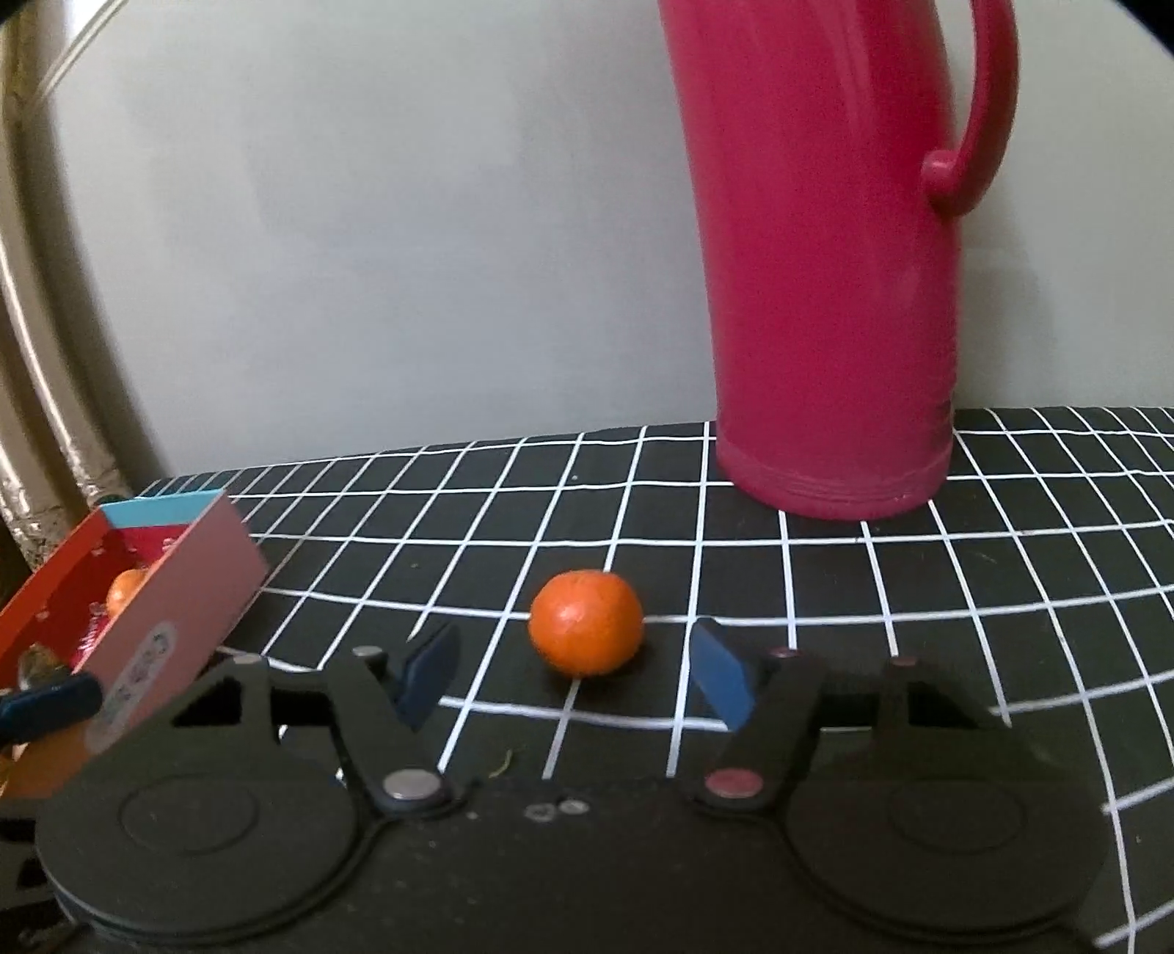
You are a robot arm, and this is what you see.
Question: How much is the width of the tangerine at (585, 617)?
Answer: approximately 3.9 cm

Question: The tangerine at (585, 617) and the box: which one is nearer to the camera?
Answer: the tangerine

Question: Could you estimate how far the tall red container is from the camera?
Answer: approximately 15.9 cm

